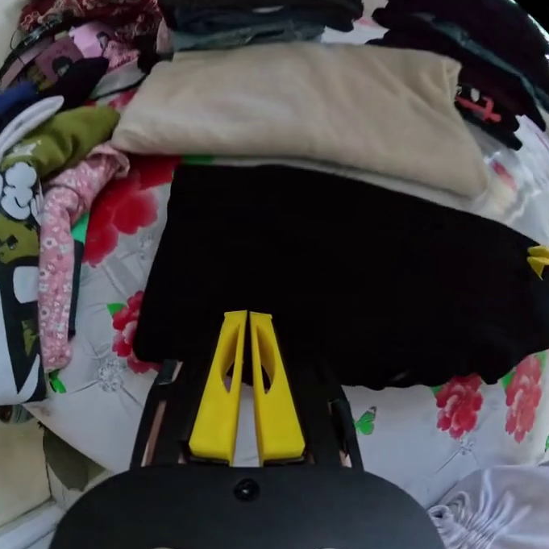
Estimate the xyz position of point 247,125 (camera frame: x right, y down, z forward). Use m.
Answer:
(-0.023, -0.152, 0.206)

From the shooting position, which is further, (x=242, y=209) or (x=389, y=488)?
(x=242, y=209)

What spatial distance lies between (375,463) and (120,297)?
0.893 feet

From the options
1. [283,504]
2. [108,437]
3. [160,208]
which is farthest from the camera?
[160,208]

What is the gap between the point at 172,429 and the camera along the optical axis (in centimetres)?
5.4

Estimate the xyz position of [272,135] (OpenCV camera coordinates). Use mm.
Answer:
(1, -137, 206)

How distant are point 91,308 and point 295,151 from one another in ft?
0.824

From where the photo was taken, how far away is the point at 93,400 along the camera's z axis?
0.140 metres

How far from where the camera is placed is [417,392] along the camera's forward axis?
6.40 inches

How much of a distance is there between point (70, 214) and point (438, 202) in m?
0.395

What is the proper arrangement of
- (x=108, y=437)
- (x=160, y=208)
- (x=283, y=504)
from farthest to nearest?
(x=160, y=208), (x=108, y=437), (x=283, y=504)

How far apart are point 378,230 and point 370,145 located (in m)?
0.096

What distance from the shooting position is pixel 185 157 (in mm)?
227

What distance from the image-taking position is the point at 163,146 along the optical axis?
7.95 inches

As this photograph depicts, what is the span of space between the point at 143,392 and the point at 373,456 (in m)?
0.206

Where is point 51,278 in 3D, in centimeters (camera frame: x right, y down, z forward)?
(-19.6, -0.7, 14.0)

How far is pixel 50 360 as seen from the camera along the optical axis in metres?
0.130

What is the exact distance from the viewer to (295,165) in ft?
0.752

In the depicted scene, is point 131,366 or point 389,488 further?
point 131,366

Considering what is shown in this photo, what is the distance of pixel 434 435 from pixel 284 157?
1.016ft

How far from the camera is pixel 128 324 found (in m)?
0.169

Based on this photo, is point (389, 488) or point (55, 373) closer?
point (389, 488)

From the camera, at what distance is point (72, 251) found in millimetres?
160
